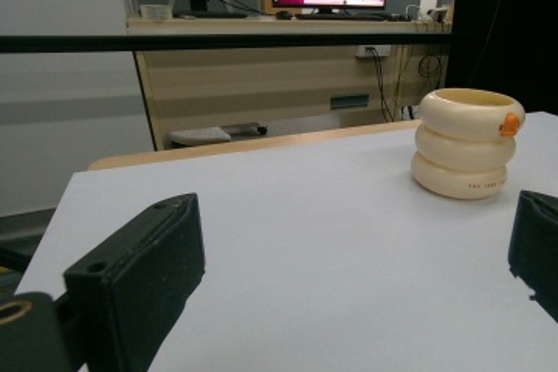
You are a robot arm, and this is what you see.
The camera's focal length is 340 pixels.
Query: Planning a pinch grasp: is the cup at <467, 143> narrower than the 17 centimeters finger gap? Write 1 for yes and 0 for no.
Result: 1
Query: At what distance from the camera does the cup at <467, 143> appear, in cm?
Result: 32.6
